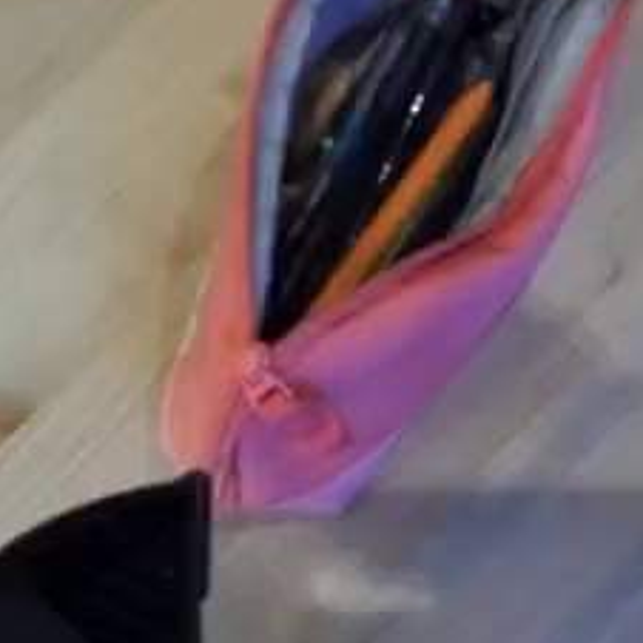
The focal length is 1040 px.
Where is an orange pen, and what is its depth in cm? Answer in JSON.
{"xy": [468, 112], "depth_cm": 36.7}
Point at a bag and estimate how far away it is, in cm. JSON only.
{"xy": [291, 408], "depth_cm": 31.0}
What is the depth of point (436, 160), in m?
0.365
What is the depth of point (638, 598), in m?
0.372
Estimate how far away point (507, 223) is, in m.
0.329
